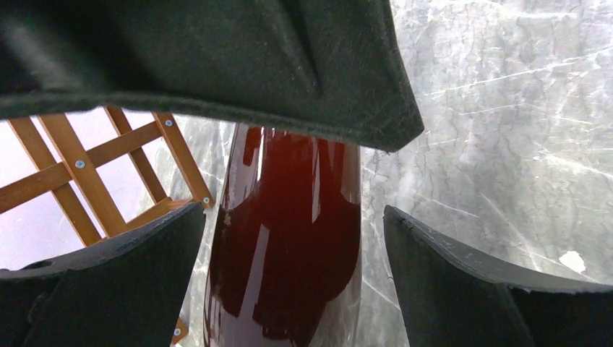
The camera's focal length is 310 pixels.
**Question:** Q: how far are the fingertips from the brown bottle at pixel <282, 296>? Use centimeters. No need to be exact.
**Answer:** 5 cm

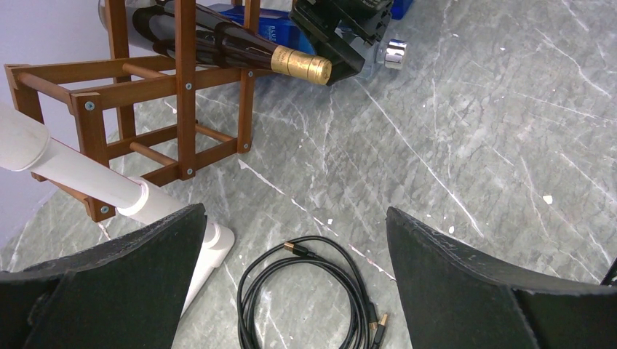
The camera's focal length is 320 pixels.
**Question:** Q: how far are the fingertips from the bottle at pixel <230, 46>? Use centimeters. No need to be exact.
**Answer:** 29 cm

